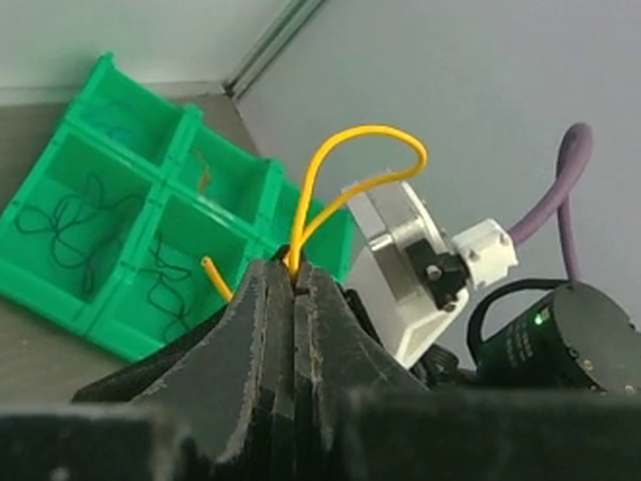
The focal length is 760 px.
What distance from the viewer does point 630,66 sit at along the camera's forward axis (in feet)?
2.53

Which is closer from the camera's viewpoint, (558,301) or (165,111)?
(558,301)

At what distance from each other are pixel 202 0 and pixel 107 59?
5.61 inches

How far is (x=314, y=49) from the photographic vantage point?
1.04m

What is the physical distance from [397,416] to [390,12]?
962 mm

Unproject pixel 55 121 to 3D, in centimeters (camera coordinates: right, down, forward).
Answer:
(-30.7, -13.8, 86.4)

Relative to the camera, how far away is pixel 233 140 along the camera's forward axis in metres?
1.06

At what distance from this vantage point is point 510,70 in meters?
0.86

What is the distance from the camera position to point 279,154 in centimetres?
110.8

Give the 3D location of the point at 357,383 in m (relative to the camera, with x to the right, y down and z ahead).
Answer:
(0.004, 0.016, 0.088)

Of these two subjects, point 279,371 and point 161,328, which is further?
point 161,328

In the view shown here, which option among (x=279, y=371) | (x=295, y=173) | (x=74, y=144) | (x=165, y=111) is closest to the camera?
(x=279, y=371)

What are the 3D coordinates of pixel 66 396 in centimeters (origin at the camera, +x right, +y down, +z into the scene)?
(-23.3, 14.2, 70.5)

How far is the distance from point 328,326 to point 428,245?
0.18 meters

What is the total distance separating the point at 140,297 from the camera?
804mm

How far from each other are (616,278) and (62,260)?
0.58 meters

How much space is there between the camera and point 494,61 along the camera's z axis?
0.87m

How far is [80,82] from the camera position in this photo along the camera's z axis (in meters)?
0.92

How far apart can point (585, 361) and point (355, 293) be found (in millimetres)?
97

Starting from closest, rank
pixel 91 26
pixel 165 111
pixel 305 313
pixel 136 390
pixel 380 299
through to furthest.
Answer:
pixel 305 313
pixel 380 299
pixel 136 390
pixel 91 26
pixel 165 111

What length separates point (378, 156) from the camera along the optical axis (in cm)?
99.4

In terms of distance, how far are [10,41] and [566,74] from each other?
0.60 metres
